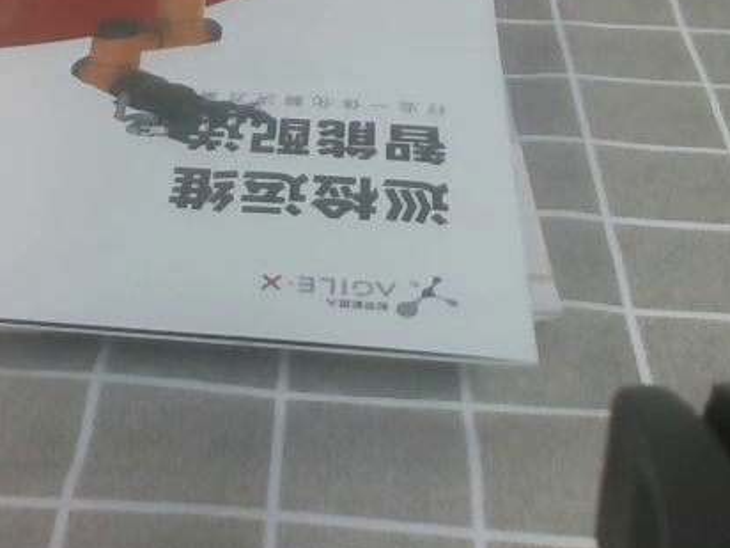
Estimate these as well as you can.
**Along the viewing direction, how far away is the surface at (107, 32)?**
35.1 cm

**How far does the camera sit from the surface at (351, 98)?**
33.7 cm

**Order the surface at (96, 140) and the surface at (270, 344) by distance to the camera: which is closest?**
the surface at (270, 344)

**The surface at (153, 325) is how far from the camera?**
26.1 cm

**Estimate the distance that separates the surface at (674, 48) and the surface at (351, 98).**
14.6 cm

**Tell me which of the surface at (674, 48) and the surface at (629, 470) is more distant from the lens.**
the surface at (674, 48)

